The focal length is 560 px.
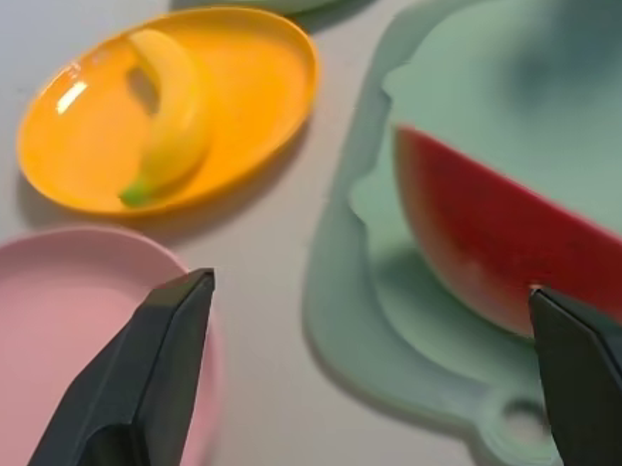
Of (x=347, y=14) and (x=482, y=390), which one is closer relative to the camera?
(x=482, y=390)

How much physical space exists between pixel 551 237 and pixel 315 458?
13.2 cm

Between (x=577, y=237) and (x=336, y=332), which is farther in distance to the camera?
(x=336, y=332)

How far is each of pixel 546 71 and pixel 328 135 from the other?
0.465 feet

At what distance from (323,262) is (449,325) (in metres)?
0.074

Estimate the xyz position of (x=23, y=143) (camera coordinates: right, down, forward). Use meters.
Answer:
(-0.188, -0.058, 0.374)

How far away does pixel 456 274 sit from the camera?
241 mm

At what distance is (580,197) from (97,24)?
1.353 ft

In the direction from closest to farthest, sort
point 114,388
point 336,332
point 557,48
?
point 114,388
point 336,332
point 557,48

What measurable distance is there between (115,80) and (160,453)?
1.268 feet

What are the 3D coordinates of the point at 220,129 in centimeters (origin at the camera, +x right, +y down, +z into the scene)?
(-5.9, -6.7, 37.2)

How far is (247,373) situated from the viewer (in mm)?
263

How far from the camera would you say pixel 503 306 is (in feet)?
0.752

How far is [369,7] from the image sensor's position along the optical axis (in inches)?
17.15

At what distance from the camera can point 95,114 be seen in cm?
40.5

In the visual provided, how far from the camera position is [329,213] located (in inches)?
12.35

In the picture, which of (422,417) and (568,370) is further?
(422,417)

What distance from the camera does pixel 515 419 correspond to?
223 millimetres

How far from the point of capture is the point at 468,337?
0.813 ft

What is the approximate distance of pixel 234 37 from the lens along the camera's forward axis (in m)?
0.427

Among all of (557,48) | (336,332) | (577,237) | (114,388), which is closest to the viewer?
(114,388)

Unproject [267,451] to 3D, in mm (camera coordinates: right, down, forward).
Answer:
(-19, 95, 238)

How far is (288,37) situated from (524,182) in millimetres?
203
